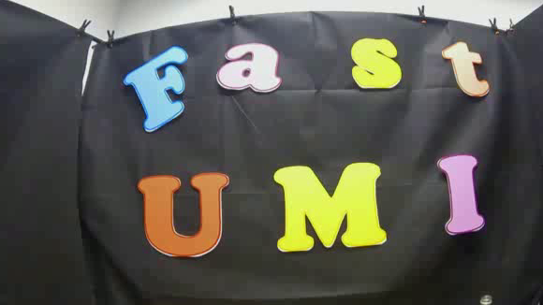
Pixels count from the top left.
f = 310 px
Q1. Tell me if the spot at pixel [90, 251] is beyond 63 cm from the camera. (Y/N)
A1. Y

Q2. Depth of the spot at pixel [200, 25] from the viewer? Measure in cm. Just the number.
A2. 108.1

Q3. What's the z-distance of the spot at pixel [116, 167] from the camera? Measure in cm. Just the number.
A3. 94.1

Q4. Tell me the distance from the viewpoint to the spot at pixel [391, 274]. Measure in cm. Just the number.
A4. 78.8

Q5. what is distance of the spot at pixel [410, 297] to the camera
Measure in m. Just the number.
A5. 0.763

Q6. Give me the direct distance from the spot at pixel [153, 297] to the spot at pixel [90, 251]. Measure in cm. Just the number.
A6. 30.1

